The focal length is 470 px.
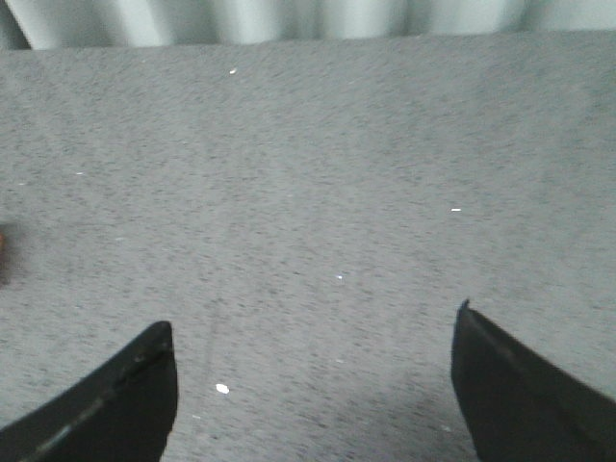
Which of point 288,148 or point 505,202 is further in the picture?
point 288,148

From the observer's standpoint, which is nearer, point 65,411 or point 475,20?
point 65,411

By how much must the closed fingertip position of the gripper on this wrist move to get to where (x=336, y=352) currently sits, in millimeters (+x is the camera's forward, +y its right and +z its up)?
(226, 20, -64)

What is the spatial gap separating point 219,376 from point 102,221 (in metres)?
0.182

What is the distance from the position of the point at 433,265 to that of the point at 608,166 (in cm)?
19.7

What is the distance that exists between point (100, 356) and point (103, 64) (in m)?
0.358

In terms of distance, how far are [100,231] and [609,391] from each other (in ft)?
1.334

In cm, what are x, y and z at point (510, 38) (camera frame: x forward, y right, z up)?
(54.9, 23.6, 20.8)

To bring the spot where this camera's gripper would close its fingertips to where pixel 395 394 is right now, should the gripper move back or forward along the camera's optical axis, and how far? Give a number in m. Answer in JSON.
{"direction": "forward", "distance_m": 0.207}

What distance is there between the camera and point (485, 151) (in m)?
0.449

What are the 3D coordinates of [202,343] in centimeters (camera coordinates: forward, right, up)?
(35.1, -7.5, -9.1)

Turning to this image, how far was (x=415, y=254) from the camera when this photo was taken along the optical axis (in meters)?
0.387

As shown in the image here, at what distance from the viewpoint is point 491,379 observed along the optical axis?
0.093 metres

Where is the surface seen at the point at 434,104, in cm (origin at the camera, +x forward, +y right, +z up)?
(49.1, 13.4, 11.9)

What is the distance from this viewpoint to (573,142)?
45.1 centimetres

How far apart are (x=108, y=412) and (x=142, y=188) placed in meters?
0.386

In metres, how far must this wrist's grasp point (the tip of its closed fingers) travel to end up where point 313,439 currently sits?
0.222

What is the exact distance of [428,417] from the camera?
1.031 feet

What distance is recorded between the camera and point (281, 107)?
0.499m

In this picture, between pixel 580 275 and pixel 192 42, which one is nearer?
pixel 580 275

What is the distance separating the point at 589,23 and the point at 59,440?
2.220 feet

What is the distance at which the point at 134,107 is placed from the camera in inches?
20.02

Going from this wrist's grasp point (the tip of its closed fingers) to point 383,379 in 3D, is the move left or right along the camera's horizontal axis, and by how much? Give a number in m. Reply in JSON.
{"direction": "right", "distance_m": 0.052}

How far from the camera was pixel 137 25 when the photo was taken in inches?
21.86

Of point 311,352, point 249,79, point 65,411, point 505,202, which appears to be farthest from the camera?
point 249,79

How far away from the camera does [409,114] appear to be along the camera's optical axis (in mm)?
484

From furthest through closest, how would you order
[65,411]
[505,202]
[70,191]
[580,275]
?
[70,191] → [505,202] → [580,275] → [65,411]
